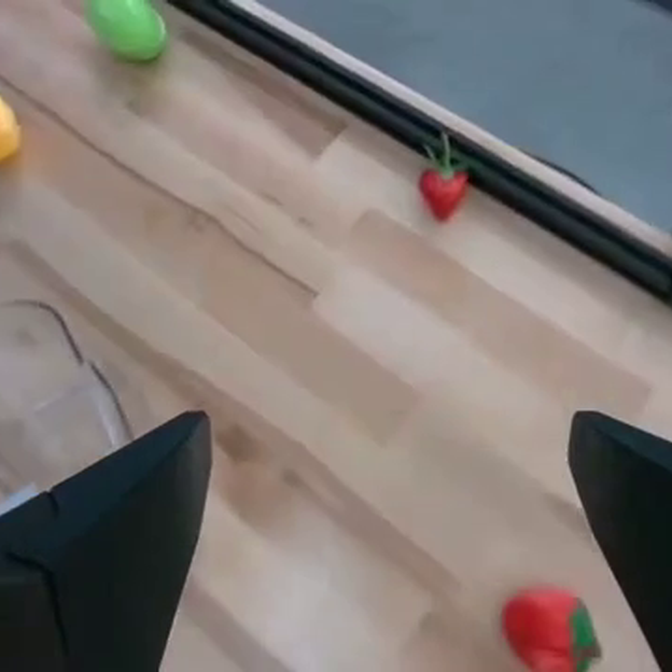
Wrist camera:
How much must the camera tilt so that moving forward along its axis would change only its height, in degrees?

Roughly 19 deg

